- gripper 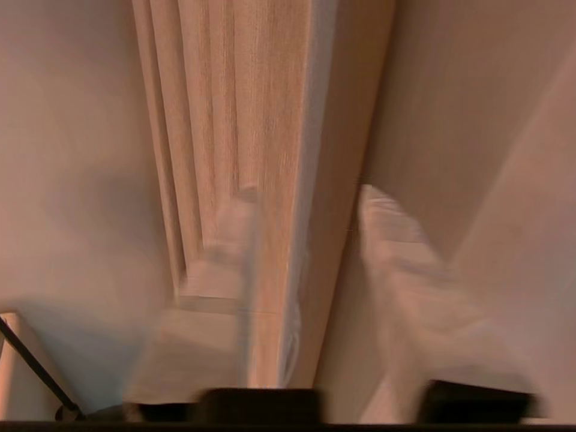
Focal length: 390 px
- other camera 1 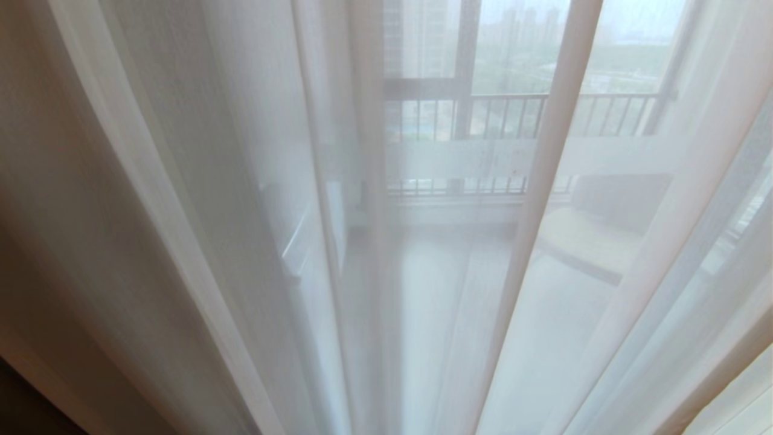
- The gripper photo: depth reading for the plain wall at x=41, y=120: 25.0 inches.
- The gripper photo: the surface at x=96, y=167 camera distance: 28.2 inches.
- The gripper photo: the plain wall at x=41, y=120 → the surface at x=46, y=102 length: 1.4 inches.
